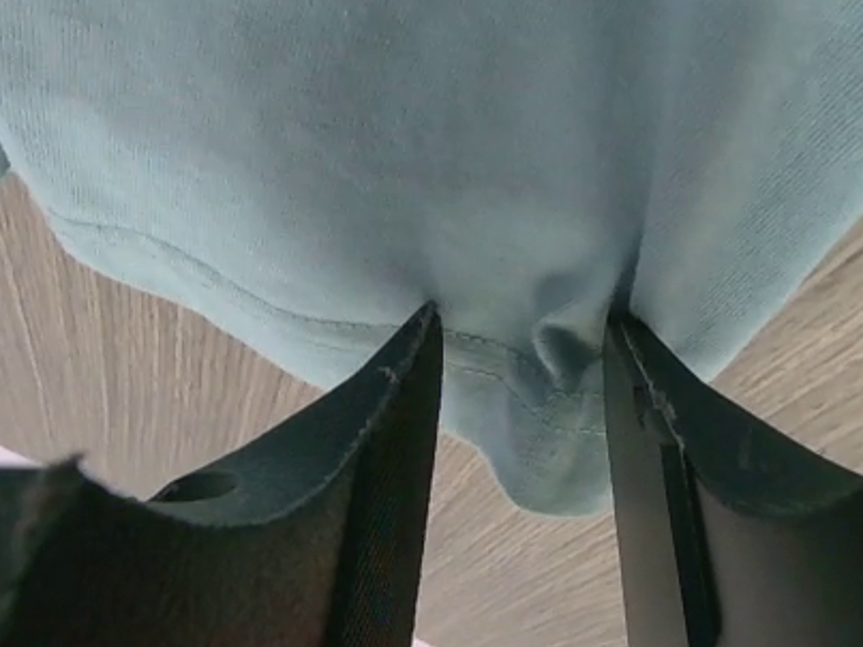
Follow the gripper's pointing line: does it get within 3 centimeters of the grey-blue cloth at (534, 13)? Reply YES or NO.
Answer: NO
